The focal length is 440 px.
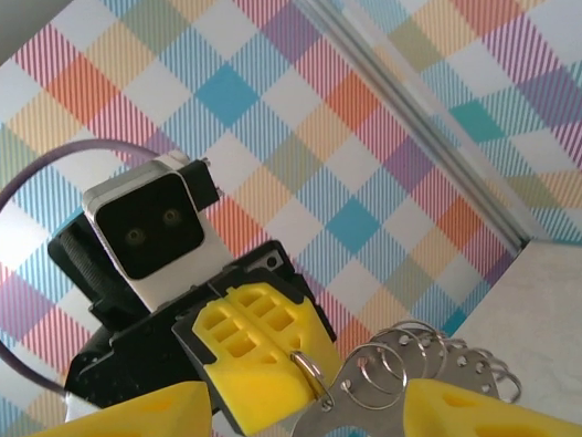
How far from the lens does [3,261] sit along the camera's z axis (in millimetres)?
735

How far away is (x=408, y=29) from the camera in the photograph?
0.72 metres

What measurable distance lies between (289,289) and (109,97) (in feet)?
2.30

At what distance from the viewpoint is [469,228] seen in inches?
37.07

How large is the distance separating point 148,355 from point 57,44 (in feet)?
2.39

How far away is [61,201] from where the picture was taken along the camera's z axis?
2.471ft

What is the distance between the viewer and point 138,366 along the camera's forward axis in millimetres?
199

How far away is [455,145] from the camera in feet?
2.90

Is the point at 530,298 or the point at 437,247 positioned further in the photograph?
the point at 437,247

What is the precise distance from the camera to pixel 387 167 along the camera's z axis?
0.89m

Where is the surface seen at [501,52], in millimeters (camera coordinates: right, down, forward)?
(300, -235, 618)

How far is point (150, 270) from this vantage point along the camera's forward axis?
0.667 ft

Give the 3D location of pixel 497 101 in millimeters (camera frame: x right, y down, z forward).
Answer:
(332, -188, 697)

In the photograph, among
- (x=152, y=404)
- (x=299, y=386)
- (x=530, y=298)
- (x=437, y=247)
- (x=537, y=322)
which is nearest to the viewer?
(x=152, y=404)

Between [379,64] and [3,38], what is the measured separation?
2450mm

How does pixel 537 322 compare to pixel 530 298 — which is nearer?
pixel 537 322

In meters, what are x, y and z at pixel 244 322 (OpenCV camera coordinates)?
(-0.019, 0.043, 0.177)

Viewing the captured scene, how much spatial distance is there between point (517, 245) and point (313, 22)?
0.64m

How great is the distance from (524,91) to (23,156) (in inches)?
31.71

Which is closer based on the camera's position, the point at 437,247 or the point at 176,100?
the point at 176,100

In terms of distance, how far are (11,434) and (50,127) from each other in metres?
0.54

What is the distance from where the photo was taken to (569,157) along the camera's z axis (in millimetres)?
673

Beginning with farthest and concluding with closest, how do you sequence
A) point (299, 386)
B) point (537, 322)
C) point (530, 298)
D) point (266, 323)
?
point (530, 298) > point (537, 322) > point (266, 323) > point (299, 386)
